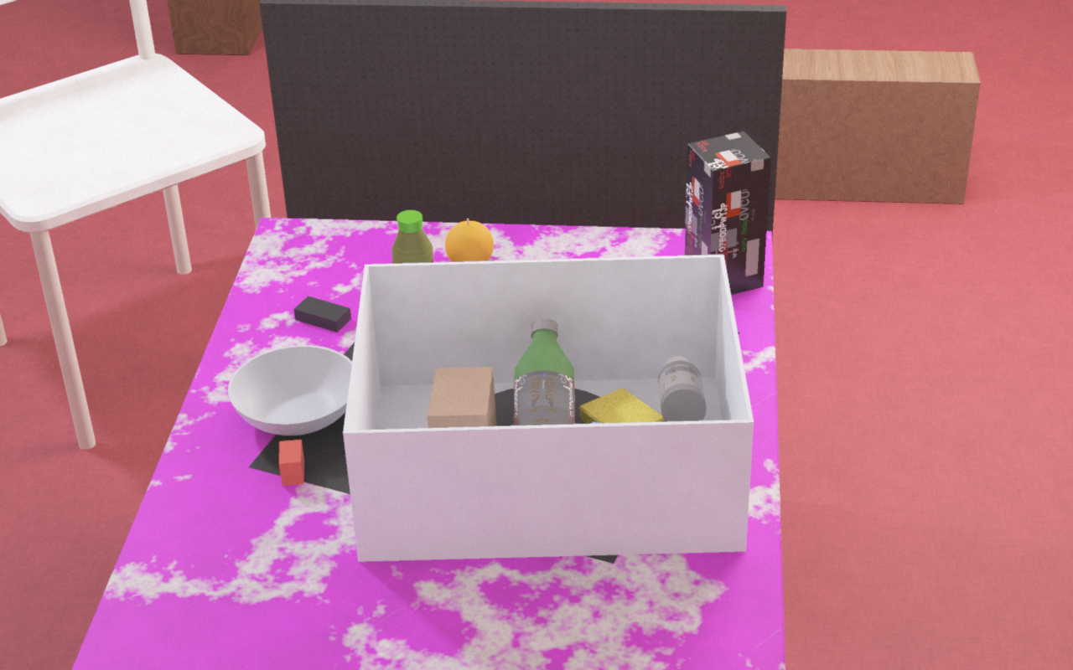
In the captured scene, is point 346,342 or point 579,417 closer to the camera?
point 579,417

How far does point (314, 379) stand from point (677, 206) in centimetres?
68.1

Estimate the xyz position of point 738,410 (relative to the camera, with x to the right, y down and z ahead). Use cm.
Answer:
(20.8, 7.8, 178.3)

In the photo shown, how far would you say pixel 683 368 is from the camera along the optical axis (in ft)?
6.21

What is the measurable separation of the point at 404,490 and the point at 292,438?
0.880ft

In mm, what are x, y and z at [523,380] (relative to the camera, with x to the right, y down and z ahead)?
(-14, 49, 1868)

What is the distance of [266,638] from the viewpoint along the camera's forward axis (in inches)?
67.23

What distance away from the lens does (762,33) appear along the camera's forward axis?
2.31 m

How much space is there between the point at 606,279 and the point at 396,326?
246 millimetres

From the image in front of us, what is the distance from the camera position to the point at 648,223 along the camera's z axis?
249.4 centimetres

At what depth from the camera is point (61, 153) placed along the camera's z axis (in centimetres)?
283.0

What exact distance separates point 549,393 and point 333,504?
0.26 metres

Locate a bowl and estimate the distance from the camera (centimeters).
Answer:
(292, 389), 202.7 centimeters

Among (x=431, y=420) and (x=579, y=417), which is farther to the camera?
(x=579, y=417)

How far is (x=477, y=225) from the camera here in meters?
2.21

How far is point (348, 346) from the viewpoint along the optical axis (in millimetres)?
2105

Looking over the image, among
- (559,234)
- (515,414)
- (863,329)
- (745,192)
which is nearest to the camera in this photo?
(515,414)

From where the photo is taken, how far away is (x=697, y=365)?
2.02m

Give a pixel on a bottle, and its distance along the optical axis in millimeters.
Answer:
(681,391), 1841 millimeters
